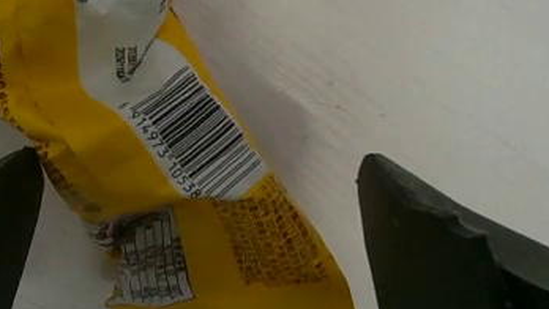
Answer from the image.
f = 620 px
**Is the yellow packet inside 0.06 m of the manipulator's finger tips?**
Yes.

